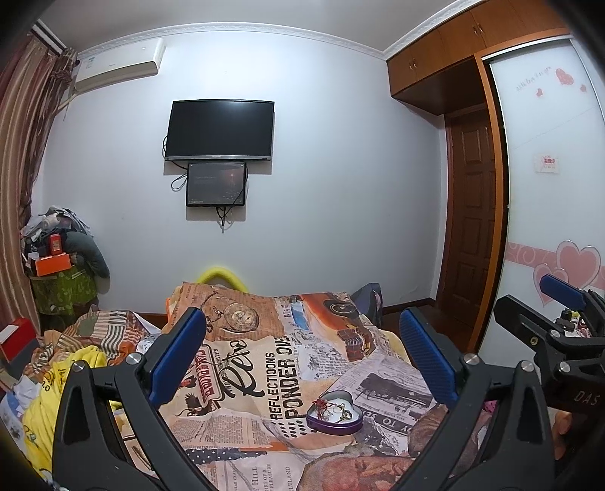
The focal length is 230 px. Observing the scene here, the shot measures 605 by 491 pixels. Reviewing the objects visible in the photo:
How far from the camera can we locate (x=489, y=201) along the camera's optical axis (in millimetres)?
1483

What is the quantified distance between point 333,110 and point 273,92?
19.15 inches

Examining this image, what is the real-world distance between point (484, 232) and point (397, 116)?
130.1cm

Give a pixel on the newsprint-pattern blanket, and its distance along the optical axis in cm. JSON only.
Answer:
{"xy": [265, 363], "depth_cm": 51.1}

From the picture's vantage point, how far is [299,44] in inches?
56.28

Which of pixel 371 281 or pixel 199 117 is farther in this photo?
pixel 371 281

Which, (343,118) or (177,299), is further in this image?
(343,118)

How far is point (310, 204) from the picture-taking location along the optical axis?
1.673 meters

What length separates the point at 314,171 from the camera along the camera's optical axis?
1.644 m

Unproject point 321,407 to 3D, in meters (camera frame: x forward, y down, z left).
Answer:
(0.358, 0.308, -0.033)

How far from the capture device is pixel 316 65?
59.29 inches

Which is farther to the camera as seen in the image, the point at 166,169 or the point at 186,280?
the point at 186,280

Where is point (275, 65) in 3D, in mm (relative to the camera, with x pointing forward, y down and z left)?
(1420, -1393, 218)

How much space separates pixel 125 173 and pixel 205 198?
684 millimetres

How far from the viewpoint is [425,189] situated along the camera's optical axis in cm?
197.8

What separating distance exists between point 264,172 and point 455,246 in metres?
1.854

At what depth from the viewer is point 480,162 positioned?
1.535 m

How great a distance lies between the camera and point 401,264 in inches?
79.26
